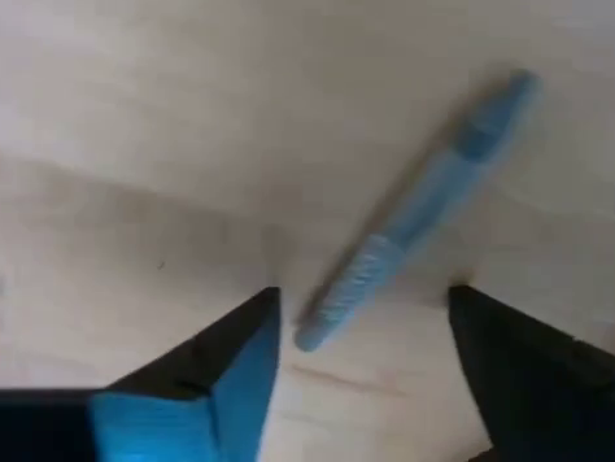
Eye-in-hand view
To get my fingers lined up with the grey-blue pen, which way and how far do I move sideways? Answer: Right: 8 millimetres.
